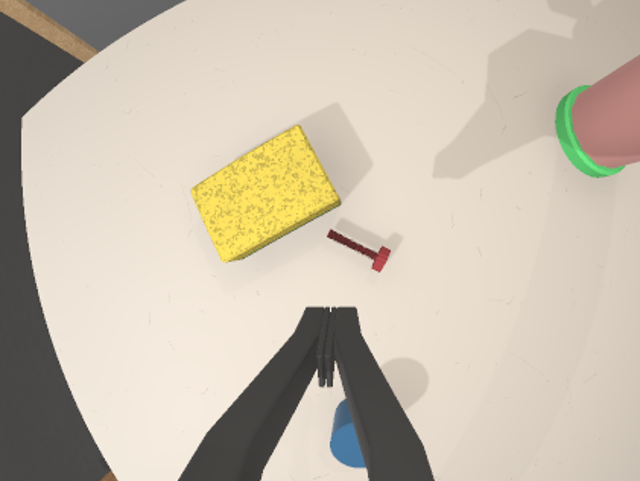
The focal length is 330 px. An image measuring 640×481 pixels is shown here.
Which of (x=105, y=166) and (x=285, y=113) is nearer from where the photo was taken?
(x=285, y=113)

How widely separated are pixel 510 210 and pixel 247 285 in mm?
231

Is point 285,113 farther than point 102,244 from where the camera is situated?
No

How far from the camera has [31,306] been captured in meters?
1.25

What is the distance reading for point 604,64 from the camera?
224mm

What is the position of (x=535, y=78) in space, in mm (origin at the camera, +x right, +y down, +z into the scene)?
(200, -155, 237)

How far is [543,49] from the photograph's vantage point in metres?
0.23

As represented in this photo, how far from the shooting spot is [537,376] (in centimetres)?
23.9

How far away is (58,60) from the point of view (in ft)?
4.03

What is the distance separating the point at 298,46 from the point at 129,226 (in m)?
0.23

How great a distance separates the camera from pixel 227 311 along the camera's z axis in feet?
0.90

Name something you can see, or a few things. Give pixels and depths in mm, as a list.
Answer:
- sponge [265, 195]: 229 mm
- bolt [377, 258]: 239 mm

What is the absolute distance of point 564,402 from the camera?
0.23 m

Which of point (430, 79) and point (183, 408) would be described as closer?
point (430, 79)

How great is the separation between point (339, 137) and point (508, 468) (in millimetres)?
364

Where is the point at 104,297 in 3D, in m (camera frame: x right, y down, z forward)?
(-0.228, 0.059, 0.292)

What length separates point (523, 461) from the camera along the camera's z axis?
9.40 inches

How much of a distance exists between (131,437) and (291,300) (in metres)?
0.27
